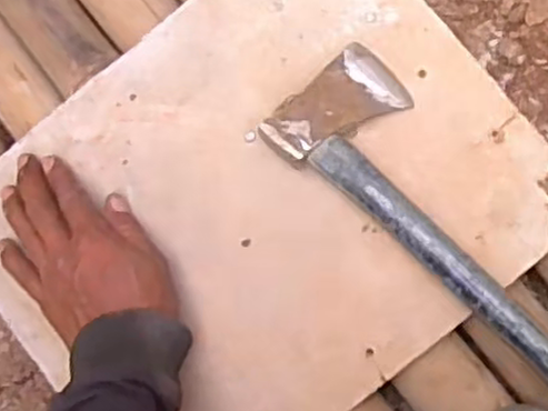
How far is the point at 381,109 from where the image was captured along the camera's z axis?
520 mm

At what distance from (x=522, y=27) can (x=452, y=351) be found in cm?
23.8

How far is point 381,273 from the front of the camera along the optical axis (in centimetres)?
51.6

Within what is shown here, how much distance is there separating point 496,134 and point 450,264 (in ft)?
0.30

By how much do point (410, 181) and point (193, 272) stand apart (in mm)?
159

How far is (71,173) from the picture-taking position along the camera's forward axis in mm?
559

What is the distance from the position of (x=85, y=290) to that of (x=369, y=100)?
22.4 cm

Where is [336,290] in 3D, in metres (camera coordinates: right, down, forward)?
(0.042, 0.057, 0.526)

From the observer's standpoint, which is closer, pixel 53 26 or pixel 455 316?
pixel 455 316

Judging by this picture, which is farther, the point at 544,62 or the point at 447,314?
the point at 544,62

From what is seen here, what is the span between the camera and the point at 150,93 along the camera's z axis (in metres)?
0.56

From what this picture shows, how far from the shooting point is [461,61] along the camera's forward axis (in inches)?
20.42

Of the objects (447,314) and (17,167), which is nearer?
(447,314)

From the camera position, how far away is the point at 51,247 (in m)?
0.52

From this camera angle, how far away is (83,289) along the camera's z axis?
1.687ft

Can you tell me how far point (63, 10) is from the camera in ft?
1.94

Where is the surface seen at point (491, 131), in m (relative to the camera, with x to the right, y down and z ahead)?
(0.143, -0.049, 0.507)

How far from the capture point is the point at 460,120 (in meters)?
0.51

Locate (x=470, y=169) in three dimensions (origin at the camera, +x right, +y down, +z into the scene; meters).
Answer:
(0.129, -0.024, 0.509)

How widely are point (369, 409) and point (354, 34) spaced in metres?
0.25

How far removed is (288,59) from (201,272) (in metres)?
0.16
